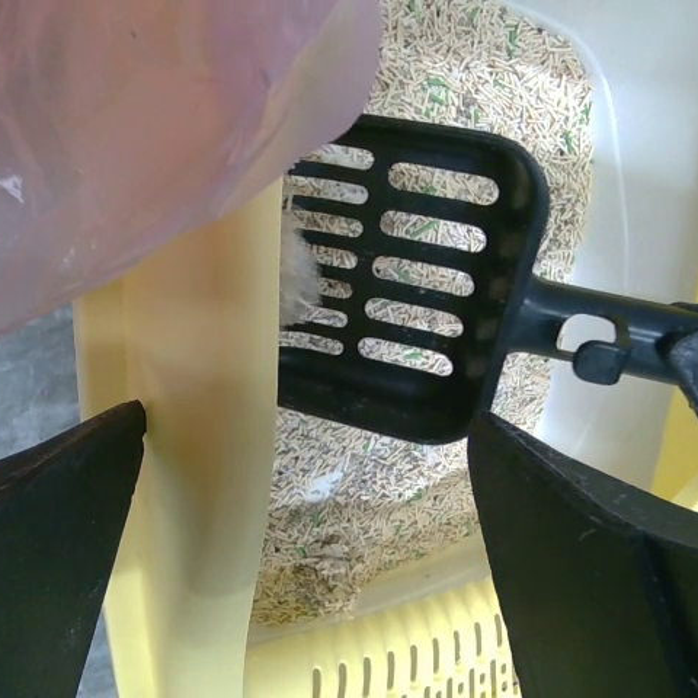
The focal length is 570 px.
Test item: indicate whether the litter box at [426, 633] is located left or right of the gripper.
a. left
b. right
b. right
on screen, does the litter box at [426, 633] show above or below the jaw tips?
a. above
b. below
b. below
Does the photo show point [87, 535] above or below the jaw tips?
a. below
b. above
a. below
